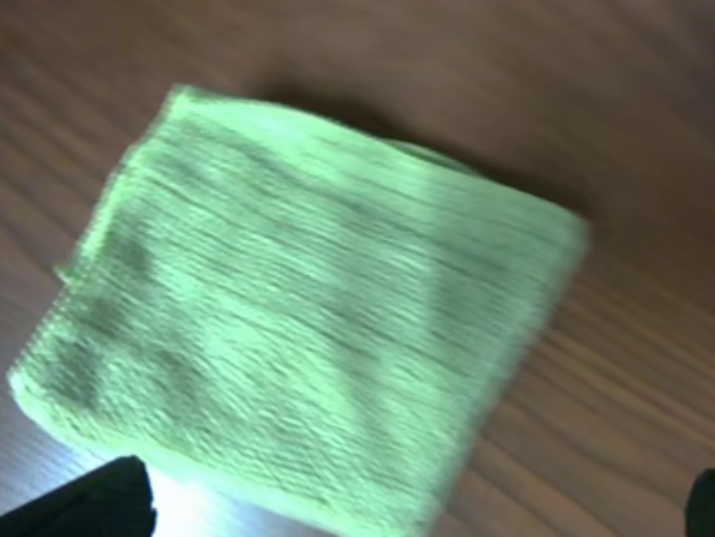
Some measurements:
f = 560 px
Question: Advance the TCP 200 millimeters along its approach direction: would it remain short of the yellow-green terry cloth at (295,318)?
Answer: no

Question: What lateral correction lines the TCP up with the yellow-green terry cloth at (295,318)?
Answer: 40 millimeters left

